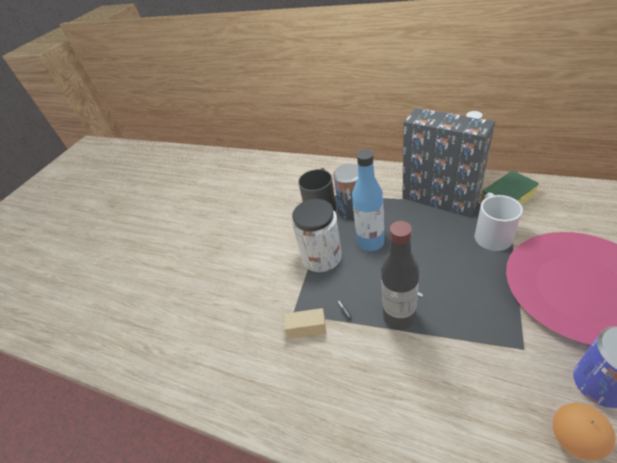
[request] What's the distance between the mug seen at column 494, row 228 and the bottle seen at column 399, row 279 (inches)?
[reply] 10.9 in.
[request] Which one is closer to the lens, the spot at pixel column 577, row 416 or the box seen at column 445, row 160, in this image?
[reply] The spot at pixel column 577, row 416.
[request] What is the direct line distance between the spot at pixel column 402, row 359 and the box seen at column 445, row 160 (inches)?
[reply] 16.0 in.
